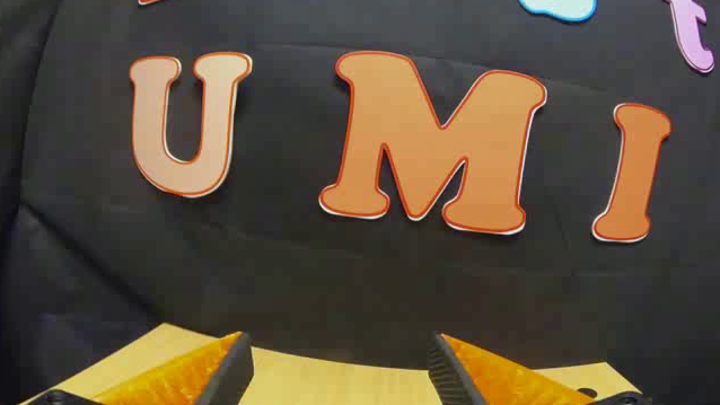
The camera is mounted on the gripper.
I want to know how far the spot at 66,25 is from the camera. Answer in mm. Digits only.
616
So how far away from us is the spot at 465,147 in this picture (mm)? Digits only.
610
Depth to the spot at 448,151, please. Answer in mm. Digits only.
612
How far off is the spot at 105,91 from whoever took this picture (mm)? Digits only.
659
